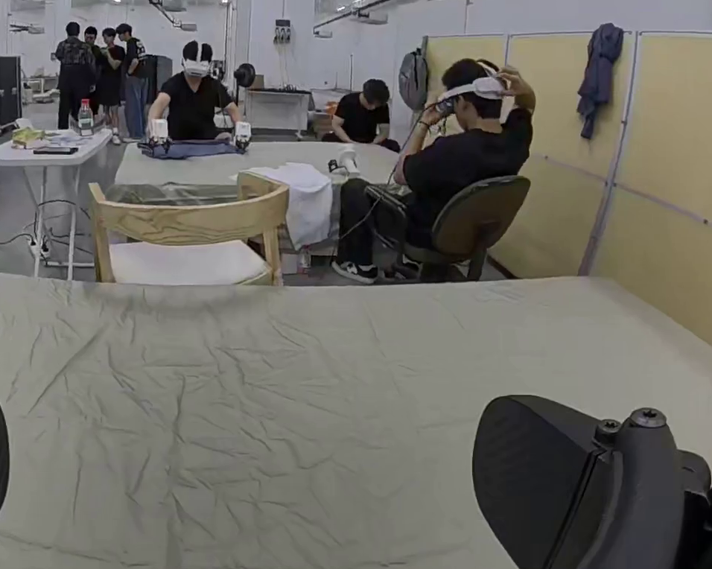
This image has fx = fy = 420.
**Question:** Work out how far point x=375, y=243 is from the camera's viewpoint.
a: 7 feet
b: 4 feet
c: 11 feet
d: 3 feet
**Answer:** a: 7 feet

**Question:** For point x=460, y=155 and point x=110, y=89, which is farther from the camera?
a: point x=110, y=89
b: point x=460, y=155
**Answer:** a: point x=110, y=89

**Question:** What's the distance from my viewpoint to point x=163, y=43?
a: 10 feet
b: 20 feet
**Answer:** b: 20 feet

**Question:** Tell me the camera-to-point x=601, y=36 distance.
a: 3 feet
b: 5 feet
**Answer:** b: 5 feet

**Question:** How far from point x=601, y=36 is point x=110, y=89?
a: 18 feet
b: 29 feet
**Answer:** a: 18 feet

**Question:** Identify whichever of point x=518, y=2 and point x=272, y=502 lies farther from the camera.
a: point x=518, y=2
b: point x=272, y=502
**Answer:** a: point x=518, y=2

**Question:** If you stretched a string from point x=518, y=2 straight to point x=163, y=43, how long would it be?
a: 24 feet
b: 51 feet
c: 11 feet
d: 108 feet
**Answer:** a: 24 feet

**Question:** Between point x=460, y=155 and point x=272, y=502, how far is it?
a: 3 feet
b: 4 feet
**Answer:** b: 4 feet

